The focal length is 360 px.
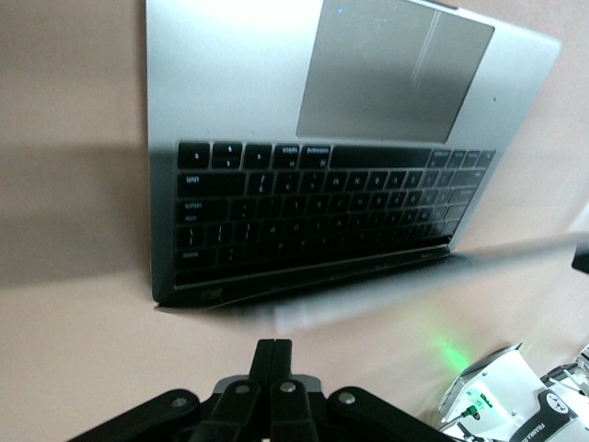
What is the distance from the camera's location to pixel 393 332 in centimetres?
45.3

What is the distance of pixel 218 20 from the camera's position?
169 millimetres

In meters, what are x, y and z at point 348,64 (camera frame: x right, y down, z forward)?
(0.030, -0.095, 0.210)

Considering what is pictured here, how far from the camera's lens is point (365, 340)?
16.87 inches

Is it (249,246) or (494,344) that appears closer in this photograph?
(249,246)

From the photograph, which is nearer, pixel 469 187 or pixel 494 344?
pixel 469 187

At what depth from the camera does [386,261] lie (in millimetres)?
341

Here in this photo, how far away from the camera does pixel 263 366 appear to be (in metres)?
0.134

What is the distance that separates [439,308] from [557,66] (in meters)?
0.300

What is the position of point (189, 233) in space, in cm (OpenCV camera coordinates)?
(-6.9, 0.5, 22.7)

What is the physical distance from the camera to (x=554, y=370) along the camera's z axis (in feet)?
3.693

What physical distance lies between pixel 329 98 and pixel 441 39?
85mm

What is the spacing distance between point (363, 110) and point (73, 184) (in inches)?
6.94

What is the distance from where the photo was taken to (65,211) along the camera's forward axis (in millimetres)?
189

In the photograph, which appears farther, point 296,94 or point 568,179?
point 568,179

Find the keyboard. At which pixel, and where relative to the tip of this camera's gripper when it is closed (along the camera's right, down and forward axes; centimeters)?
(312, 212), offset (2.1, -7.2, 10.1)

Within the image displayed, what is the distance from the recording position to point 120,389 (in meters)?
0.285

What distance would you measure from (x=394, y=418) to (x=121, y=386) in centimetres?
26.1
